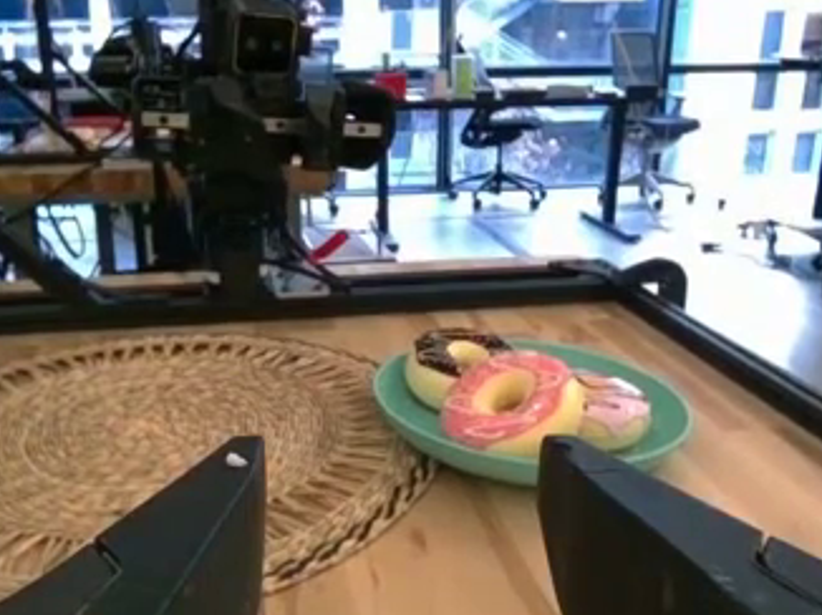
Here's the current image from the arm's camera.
In the real world, how wide is the pink donut at 515,404 (mm)?
81
Quick one: depth of the teal plate (mm)?
518
